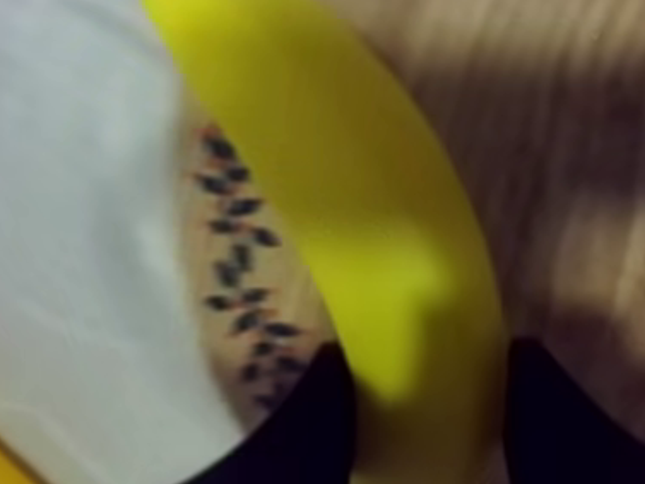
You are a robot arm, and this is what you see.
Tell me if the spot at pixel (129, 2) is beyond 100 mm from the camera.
Yes.
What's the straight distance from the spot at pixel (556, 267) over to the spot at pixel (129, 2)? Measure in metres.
Roughly 0.160 m.
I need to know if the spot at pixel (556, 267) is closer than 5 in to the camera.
No.
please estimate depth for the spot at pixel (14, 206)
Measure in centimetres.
Roughly 25.2 cm.
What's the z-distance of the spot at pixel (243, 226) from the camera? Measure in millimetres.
Roughly 195 mm.
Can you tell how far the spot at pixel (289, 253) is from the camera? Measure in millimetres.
Roughly 193 mm.
